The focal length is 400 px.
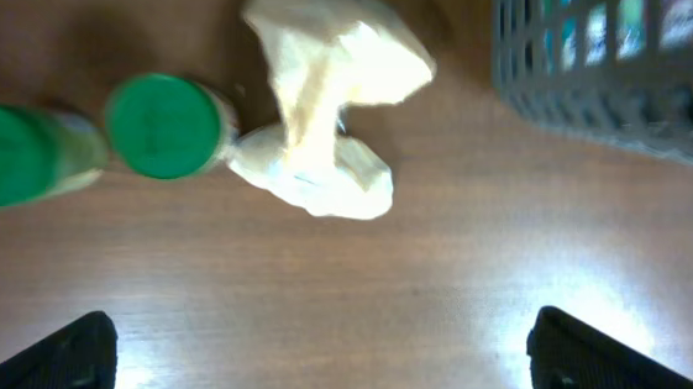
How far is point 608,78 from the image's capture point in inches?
6.45

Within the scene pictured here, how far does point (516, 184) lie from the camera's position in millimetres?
352

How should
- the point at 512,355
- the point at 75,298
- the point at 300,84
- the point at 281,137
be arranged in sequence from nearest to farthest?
1. the point at 300,84
2. the point at 281,137
3. the point at 75,298
4. the point at 512,355

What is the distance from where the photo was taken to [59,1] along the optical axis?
30.9 centimetres

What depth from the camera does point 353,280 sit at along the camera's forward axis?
360mm

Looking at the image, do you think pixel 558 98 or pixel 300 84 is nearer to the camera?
pixel 558 98

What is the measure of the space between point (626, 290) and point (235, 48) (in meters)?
0.413

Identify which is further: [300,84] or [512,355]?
[512,355]

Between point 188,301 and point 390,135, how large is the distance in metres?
0.231

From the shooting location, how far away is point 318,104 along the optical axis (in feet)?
0.862

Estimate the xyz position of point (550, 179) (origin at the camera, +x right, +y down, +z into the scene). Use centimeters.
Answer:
(17.9, -1.3, 35.3)

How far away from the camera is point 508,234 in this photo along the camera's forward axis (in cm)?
35.9

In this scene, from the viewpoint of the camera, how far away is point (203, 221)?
343 mm

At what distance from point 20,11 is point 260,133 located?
213 mm

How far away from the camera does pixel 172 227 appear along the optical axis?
343mm

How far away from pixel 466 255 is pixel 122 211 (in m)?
0.301

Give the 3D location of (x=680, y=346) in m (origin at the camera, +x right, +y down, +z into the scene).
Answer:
(0.323, 0.147, 0.388)

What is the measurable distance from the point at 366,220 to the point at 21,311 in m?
0.315

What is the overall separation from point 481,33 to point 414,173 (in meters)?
0.127

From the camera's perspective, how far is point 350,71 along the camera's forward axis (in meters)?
0.264

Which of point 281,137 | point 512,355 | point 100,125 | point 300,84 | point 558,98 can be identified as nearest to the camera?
point 558,98

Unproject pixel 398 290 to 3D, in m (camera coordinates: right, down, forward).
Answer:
(0.047, 0.087, 0.363)
